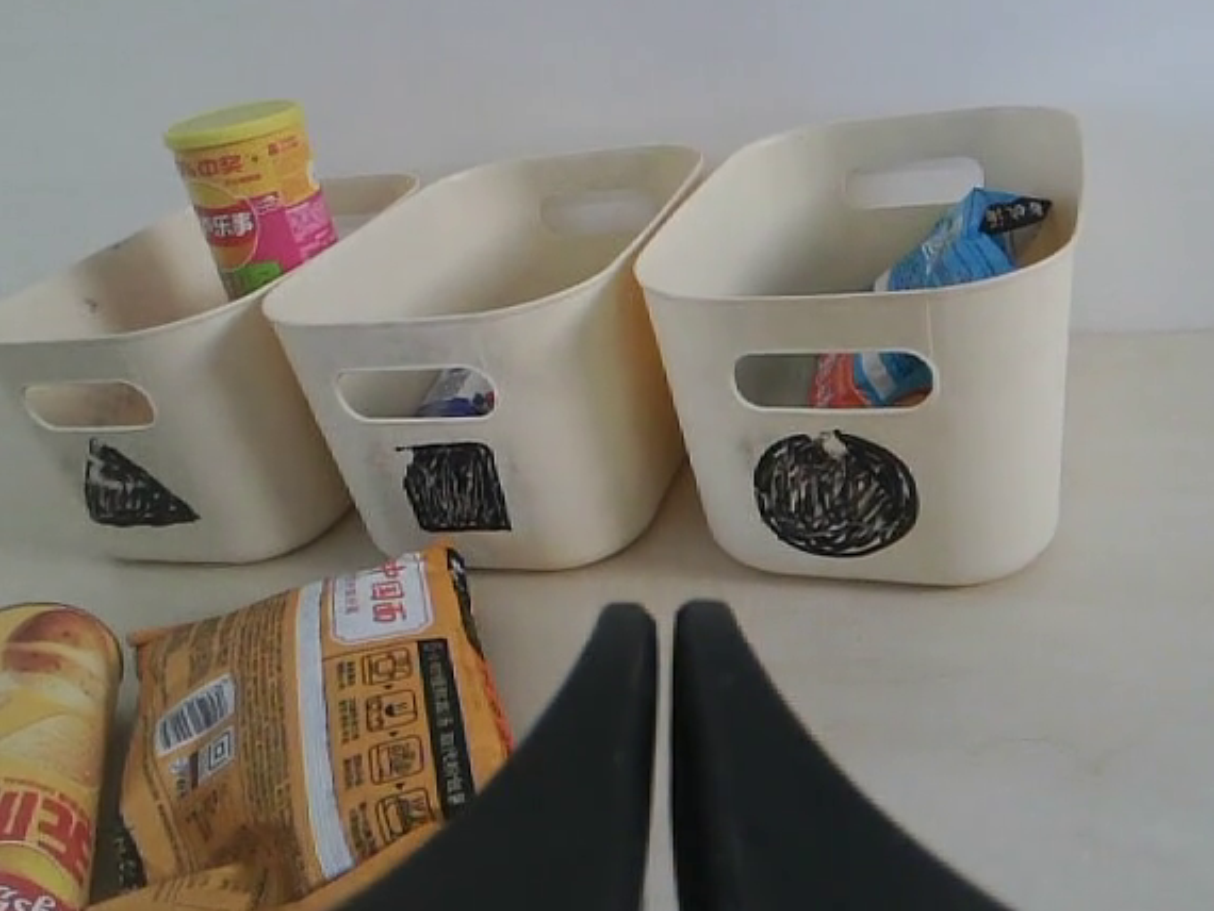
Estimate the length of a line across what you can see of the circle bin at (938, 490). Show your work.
Physical size: about 15.9 cm
Opposite edges: (661, 346), (1065, 346)
Size in pixels = 1065 - 661 = 404 px
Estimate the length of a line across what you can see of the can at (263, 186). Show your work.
Physical size: about 6.3 cm
Opposite edges: (197, 214), (311, 167)
Size in pixels = sqrt((311 - 197)^2 + (214 - 167)^2) = 123 px
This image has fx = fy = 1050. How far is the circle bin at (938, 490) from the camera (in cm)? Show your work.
Depth = focal length * physical size / size in pixels = 1050 * 15.9 / 404 = 41.3 cm
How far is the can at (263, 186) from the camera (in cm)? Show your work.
Depth = focal length * physical size / size in pixels = 1050 * 6.3 / 123 = 53.8 cm
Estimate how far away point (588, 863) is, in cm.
6.8
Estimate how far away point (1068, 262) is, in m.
0.391
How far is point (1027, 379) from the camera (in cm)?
39.9
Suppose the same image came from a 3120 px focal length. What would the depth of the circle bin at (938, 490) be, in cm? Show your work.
Depth = focal length * physical size / size in pixels = 3120 * 15.9 / 404 = 122.8 cm
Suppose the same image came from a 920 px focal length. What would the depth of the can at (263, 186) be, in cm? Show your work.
Depth = focal length * physical size / size in pixels = 920 * 6.3 / 123 = 47.1 cm
